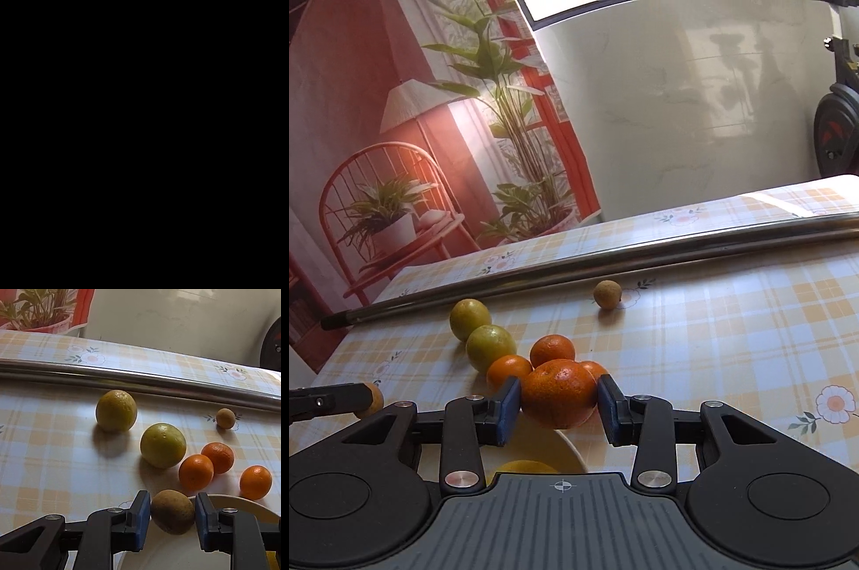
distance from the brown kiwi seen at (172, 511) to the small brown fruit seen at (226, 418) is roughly 10.0 inches
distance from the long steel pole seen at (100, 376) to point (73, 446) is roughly 4.3 inches
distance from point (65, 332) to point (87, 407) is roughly 34.8 inches
